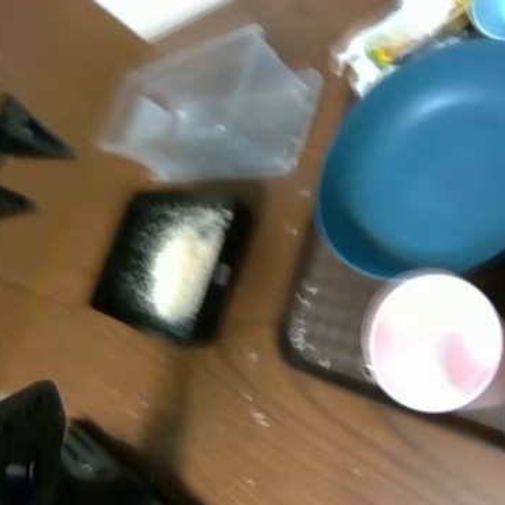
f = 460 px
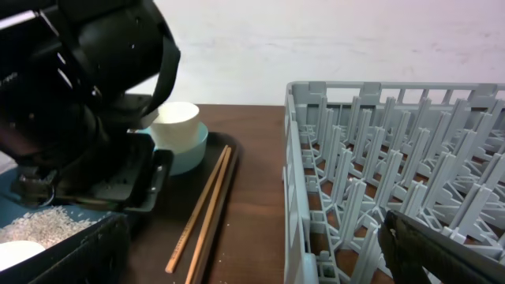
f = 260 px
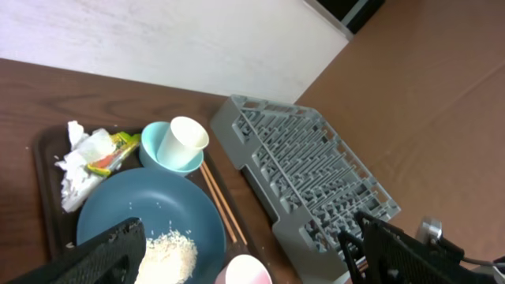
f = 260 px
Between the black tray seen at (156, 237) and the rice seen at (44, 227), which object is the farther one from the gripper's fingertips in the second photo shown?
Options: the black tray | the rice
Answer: the rice
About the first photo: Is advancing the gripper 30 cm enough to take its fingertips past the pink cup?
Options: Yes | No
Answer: Yes
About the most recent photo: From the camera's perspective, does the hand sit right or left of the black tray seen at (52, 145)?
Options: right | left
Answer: right
